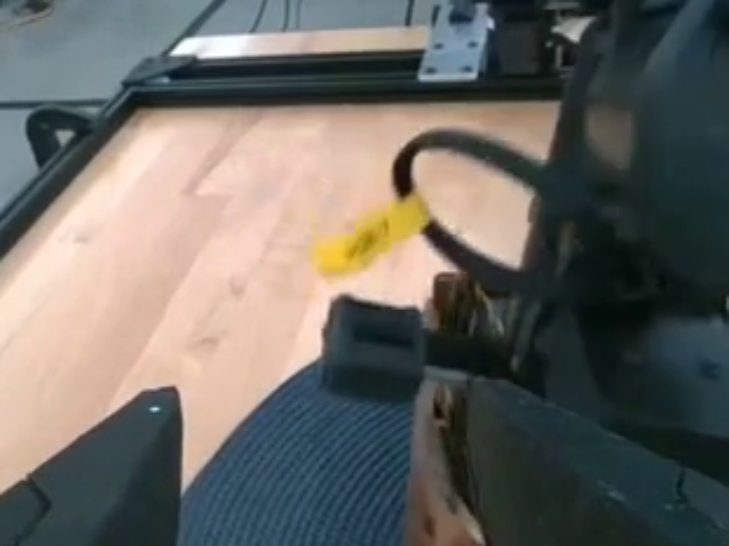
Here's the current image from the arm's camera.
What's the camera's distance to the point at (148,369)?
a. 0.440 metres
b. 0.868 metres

a

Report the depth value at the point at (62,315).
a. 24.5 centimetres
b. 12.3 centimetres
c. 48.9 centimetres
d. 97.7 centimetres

c

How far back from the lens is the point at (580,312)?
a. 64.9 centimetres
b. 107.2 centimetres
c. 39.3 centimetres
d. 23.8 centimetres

d

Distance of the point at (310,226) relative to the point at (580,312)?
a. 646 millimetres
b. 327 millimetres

b

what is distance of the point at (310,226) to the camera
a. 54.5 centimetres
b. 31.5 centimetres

a

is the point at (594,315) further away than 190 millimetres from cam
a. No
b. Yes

b

